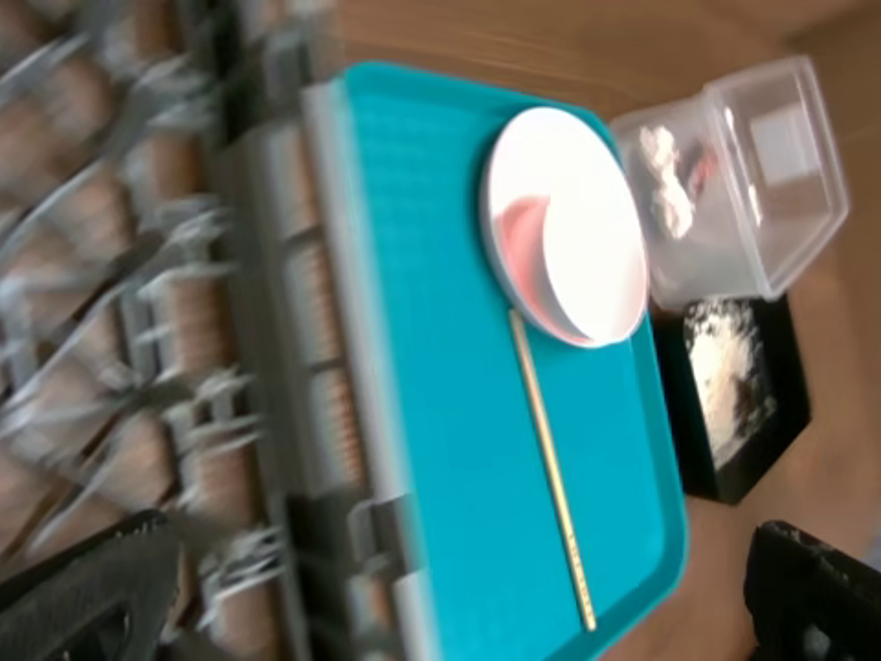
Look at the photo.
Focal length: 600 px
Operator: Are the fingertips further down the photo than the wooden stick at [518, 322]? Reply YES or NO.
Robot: YES
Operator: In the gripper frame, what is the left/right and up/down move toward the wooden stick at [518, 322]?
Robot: 3.8cm to the right; 10.7cm down
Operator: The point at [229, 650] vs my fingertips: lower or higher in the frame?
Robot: lower
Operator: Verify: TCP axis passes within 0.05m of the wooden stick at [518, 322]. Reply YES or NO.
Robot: NO
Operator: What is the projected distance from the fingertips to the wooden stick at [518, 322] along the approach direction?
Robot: 31.1cm
